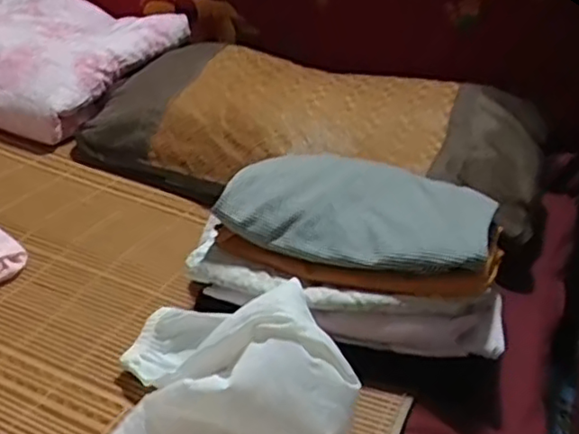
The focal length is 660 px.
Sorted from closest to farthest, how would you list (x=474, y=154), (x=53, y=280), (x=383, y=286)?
(x=383, y=286), (x=53, y=280), (x=474, y=154)

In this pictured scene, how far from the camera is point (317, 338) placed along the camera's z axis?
529 mm

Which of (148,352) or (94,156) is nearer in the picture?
(148,352)

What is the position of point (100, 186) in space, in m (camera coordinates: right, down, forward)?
(-0.271, -0.043, 0.945)

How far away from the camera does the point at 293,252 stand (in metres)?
0.641

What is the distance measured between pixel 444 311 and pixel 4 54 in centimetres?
81.1

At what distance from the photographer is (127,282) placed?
75.0 centimetres

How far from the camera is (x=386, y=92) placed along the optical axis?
3.430 feet

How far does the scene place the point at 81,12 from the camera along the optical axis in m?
1.219

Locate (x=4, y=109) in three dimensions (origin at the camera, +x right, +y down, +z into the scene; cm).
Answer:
(-43.5, -16.4, 100.1)

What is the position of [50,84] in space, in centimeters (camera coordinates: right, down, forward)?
(-36.4, -20.3, 100.4)

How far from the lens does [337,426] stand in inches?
19.79

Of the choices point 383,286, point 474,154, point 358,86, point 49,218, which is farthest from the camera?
point 358,86

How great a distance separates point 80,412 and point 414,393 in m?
0.296

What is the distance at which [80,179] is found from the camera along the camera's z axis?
0.956m

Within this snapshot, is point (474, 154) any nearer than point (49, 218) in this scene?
No

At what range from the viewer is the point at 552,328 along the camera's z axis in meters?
0.769

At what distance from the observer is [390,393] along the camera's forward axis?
0.596 meters

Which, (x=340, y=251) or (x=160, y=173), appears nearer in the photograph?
(x=340, y=251)

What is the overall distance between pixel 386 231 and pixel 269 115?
1.172 ft

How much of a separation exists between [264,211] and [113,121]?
1.476 ft

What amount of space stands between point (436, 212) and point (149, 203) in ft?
1.423

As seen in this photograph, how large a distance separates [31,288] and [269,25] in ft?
2.590
